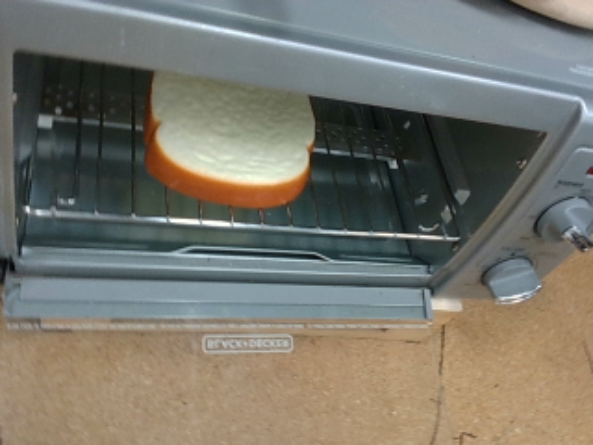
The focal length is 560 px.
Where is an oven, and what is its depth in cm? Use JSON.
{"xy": [449, 188], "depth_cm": 40.6}
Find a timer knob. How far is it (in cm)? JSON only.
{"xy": [512, 280], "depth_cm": 40.3}
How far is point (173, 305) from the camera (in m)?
0.353
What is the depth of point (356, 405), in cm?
43.8
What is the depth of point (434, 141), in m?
0.427
